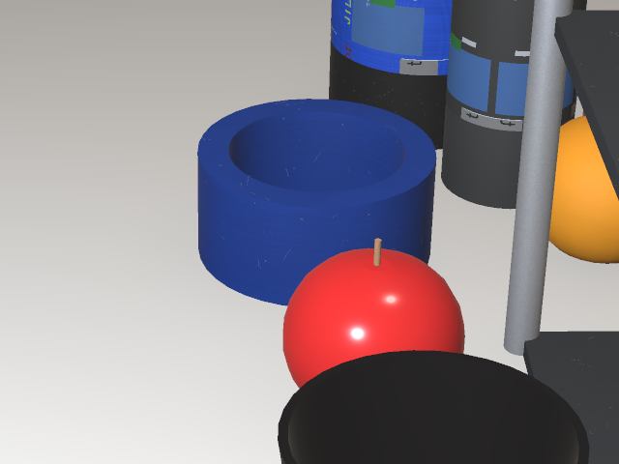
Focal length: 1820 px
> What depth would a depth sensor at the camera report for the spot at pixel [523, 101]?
81.0 centimeters
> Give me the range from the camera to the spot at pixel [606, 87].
60.6 centimeters
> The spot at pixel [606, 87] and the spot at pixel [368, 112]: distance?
21.8 centimeters
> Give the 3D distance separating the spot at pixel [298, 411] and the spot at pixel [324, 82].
43.0 centimeters
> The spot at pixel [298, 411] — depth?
54.3 centimeters
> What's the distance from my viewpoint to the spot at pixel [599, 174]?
75.8 centimeters
